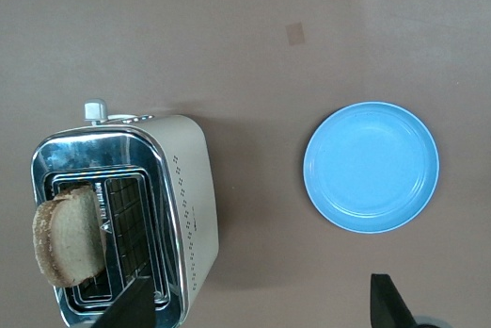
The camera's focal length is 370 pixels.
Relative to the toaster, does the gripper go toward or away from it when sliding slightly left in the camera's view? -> toward
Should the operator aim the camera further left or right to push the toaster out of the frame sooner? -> right
